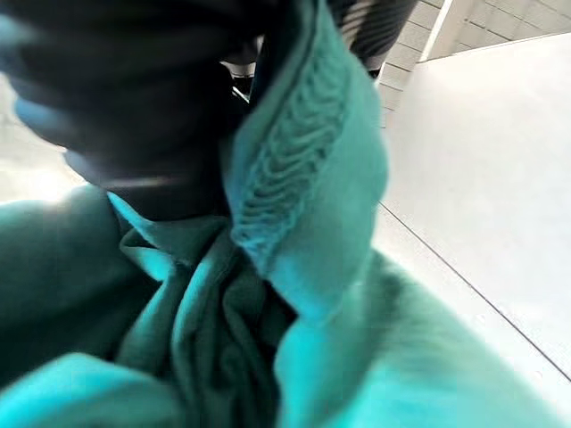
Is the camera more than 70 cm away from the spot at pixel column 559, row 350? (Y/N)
N
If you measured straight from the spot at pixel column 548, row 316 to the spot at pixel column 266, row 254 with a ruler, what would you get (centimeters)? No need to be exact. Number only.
60
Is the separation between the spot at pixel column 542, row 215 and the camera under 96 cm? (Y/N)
Y
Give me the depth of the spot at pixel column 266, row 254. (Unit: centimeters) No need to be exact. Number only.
7
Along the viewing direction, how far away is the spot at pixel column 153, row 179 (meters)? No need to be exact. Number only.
0.07
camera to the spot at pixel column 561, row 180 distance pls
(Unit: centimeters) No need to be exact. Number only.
46
